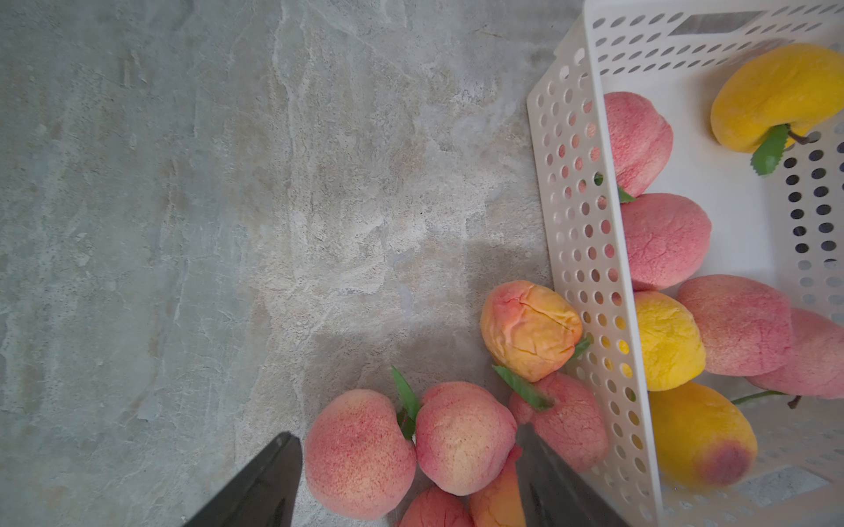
**Question:** how far should the hand go to the side and up or down to be in front of the orange-yellow peach at x=358, y=453
Roughly is fine. Answer in a sentence.
**Answer:** Adjust 3 cm to the left and 7 cm down.

**Question:** Which is closer to the hand's fingertips, the white perforated basket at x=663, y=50 or the pink peach at x=666, y=222? Answer in a sentence.
**Answer:** Closer one's the pink peach.

**Question:** which way to nudge the arm for the orange-pink peach at x=464, y=423, left or right
Answer in a sentence.
**Answer:** It's right for the orange-pink peach at x=464, y=423.

